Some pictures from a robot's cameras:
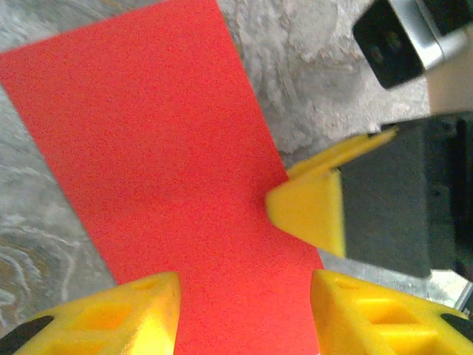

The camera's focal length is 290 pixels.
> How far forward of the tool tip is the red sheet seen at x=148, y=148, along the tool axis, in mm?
60 mm
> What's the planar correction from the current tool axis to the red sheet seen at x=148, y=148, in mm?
Left: 45 mm / up: 25 mm
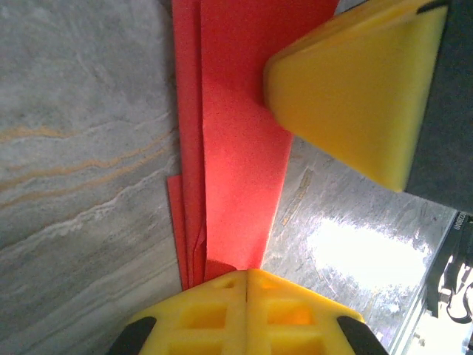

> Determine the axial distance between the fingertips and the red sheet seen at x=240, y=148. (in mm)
7 mm
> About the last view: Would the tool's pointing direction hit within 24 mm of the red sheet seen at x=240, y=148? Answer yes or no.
No
